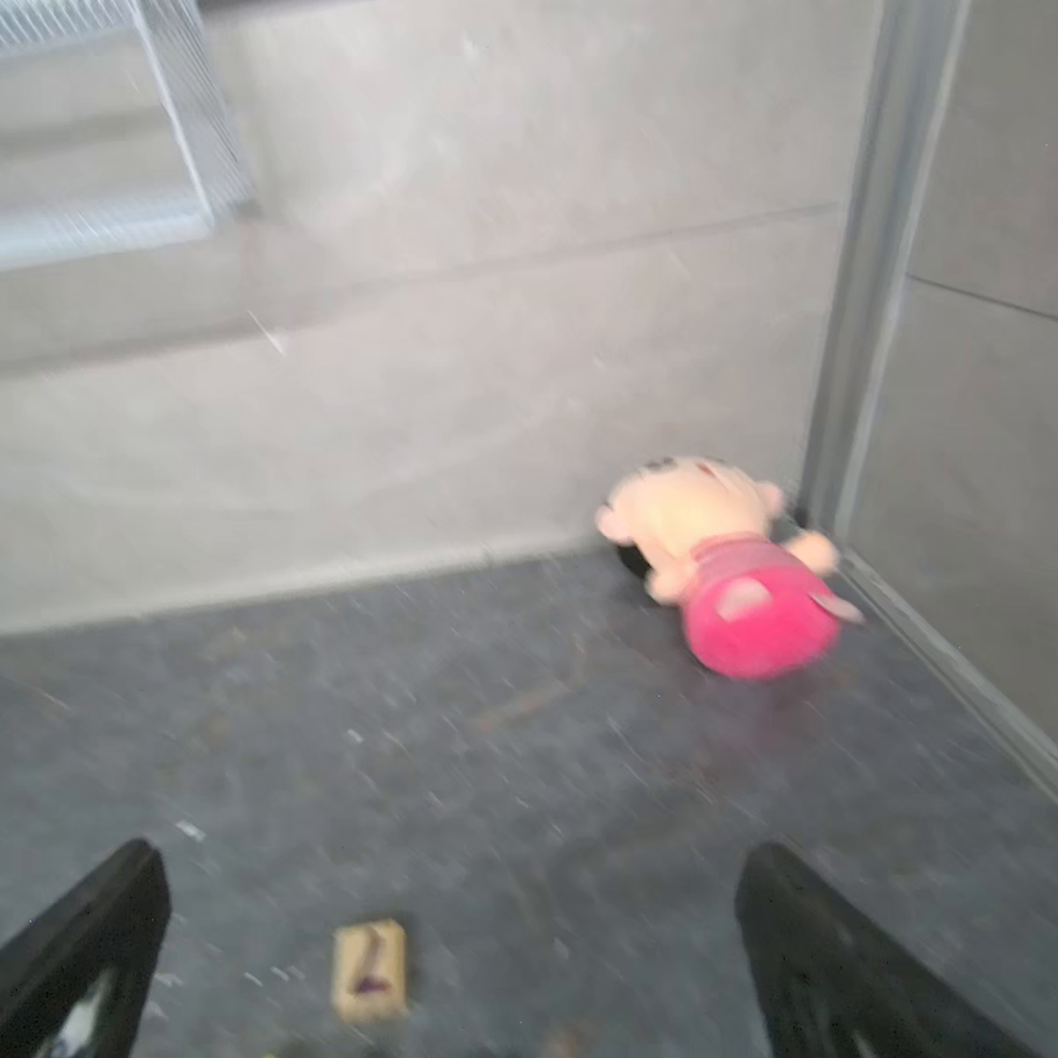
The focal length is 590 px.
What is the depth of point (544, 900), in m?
0.30
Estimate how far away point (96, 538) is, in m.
0.54
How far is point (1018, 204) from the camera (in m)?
0.35
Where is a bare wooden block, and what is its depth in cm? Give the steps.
Pixel: (372, 942)
Edge pixels: (333, 972), (405, 970)
Size in pixels = sqrt((405 - 333)^2 + (972 - 970)^2) = 72 px
Physical size ≈ 3.3 cm
Depth = focal length * physical size / size in pixels = 590 * 3.3 / 72 = 27.0 cm
